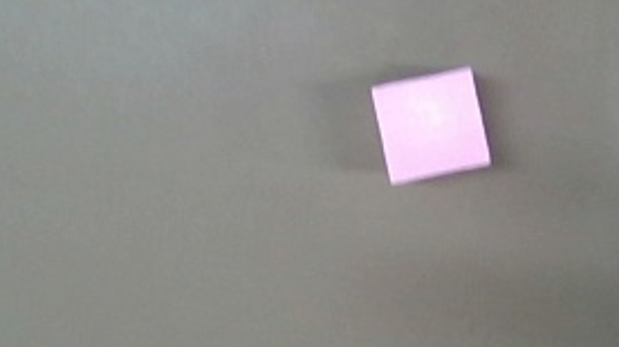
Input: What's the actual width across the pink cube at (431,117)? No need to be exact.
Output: 6 cm
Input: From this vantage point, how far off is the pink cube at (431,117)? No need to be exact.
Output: 54 cm
